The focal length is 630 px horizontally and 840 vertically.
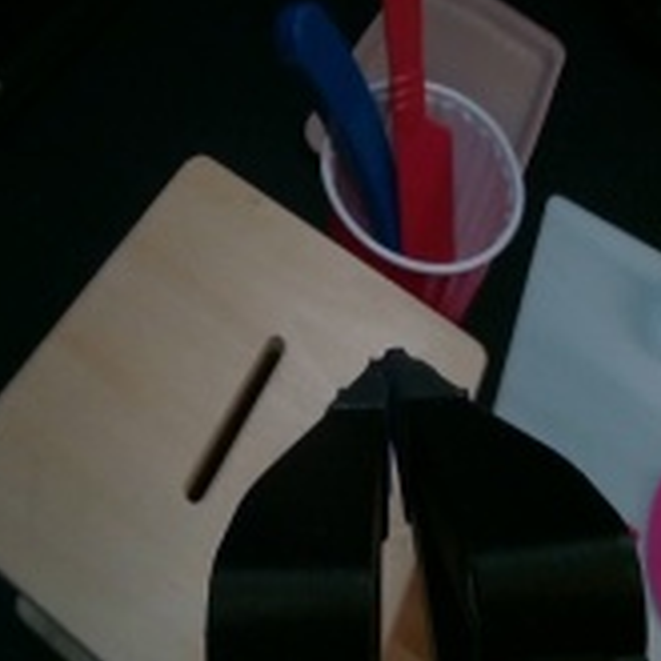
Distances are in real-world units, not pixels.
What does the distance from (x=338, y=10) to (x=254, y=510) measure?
47.2 cm

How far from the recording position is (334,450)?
0.099 meters

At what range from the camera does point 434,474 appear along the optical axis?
0.310 ft

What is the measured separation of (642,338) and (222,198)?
0.904 feet

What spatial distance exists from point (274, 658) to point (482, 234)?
274 millimetres

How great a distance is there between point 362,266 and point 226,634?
0.700ft

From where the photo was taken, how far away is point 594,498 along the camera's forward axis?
0.262ft

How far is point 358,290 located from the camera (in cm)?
27.4

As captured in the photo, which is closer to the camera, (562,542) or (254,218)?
(562,542)

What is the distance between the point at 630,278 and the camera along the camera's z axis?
40.8 centimetres

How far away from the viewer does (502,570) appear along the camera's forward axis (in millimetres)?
72

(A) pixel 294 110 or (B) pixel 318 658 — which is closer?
(B) pixel 318 658

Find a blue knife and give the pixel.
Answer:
[322,74]

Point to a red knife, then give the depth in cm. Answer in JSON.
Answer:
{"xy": [406, 30], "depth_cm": 29.9}

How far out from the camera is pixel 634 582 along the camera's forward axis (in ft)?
0.232

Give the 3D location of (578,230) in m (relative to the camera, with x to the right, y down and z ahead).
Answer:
(0.171, -0.052, 0.421)

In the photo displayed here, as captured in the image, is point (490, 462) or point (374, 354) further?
point (374, 354)

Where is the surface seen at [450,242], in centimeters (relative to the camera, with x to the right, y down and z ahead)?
(6.5, -3.6, 33.5)

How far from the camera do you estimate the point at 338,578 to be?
0.241 ft

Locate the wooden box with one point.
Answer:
(110, 470)
